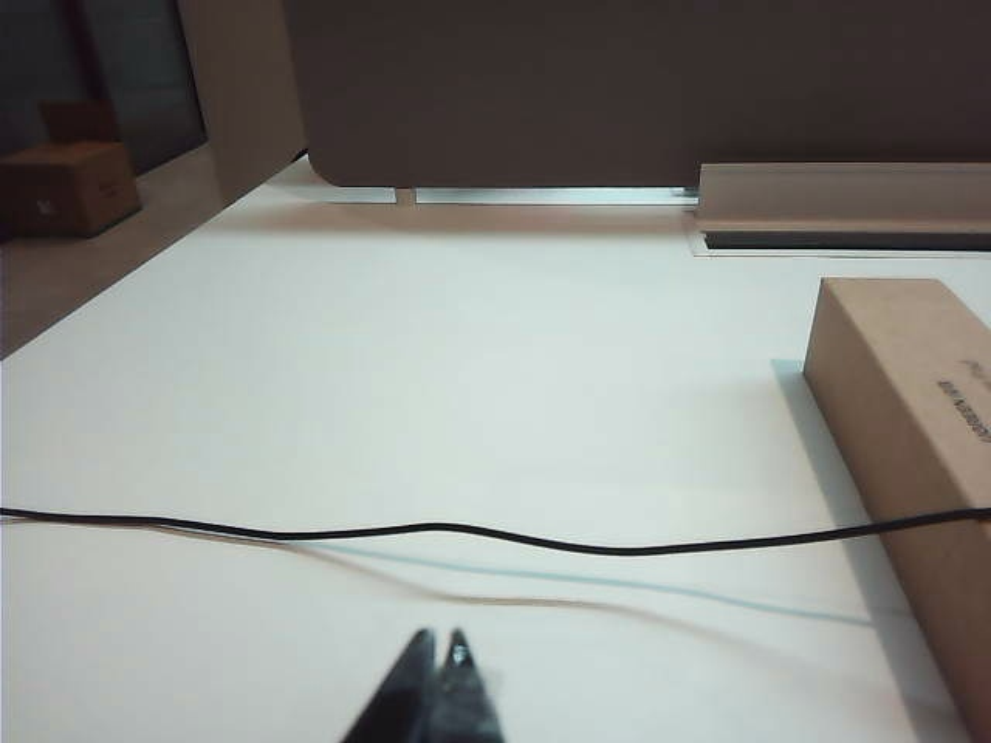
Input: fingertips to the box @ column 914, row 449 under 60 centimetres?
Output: Yes
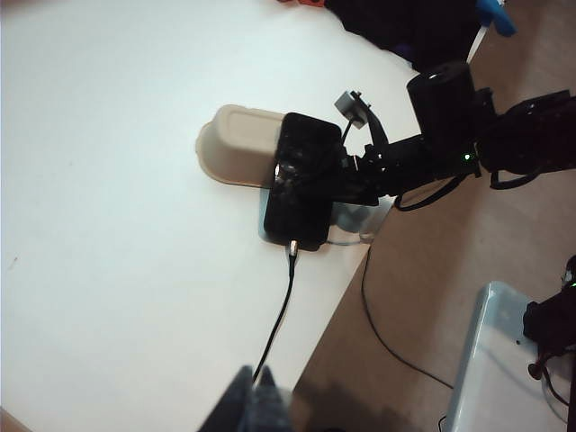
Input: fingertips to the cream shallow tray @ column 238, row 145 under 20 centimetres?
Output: No
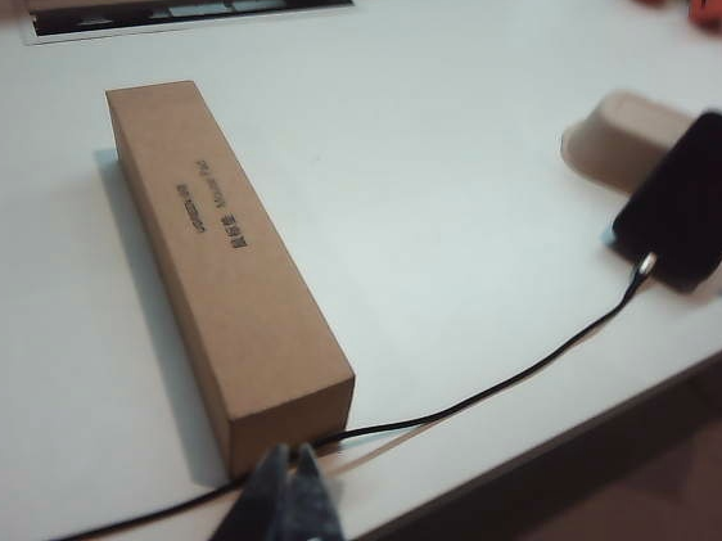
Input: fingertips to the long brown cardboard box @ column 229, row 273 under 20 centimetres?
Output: No
